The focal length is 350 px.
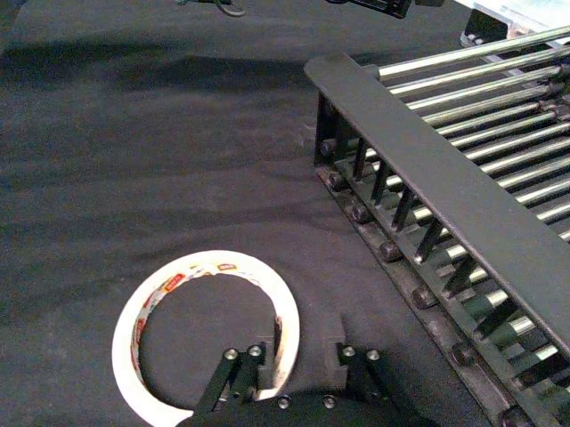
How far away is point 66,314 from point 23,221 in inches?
3.44

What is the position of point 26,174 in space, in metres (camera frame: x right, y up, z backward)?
(-0.196, 0.033, -0.262)

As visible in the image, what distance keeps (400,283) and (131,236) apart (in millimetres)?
166

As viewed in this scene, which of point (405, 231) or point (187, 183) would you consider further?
point (187, 183)

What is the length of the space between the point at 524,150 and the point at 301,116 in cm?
18.2

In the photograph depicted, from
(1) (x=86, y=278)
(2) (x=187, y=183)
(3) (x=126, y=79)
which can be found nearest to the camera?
(1) (x=86, y=278)

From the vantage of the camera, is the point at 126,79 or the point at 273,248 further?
the point at 126,79

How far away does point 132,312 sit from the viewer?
0.178 metres

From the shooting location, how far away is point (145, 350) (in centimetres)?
17.5

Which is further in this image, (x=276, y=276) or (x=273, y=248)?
(x=273, y=248)

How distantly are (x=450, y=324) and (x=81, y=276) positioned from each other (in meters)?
0.204

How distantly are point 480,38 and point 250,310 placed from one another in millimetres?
397

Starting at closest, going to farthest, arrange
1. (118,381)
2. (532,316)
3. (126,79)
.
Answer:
(532,316) < (118,381) < (126,79)

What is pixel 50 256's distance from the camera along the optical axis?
212mm

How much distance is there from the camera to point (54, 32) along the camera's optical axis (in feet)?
1.471

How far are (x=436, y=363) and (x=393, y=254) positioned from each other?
0.058 m

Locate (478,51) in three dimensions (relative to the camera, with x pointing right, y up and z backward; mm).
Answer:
(130, 114, -236)

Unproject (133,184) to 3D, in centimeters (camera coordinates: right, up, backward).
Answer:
(-11.2, 2.5, -25.4)

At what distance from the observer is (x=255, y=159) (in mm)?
271

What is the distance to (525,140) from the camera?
0.903ft

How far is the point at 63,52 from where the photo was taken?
1.330ft

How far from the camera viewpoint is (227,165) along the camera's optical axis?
26.8 centimetres

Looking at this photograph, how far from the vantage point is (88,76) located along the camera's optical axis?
36.7 cm
